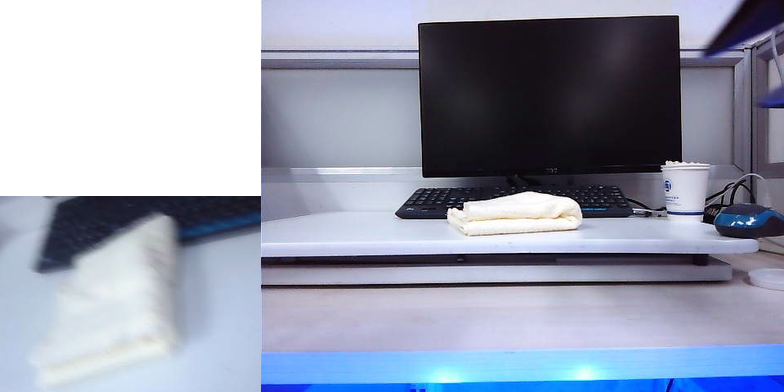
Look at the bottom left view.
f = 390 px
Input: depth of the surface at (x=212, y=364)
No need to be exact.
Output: ~0.32 metres
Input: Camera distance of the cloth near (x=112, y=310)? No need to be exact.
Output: ~0.40 metres
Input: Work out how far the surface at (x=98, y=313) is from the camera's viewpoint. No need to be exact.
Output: ~0.42 metres
